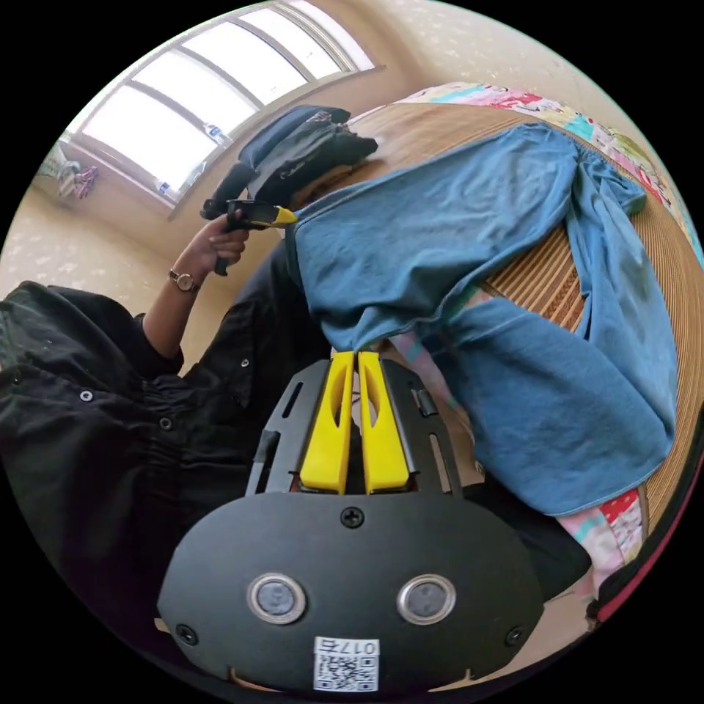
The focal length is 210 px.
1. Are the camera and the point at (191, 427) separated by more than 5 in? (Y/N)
Y
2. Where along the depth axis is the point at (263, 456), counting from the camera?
approx. 2.5 in
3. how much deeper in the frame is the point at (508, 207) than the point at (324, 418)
approx. 4.4 in
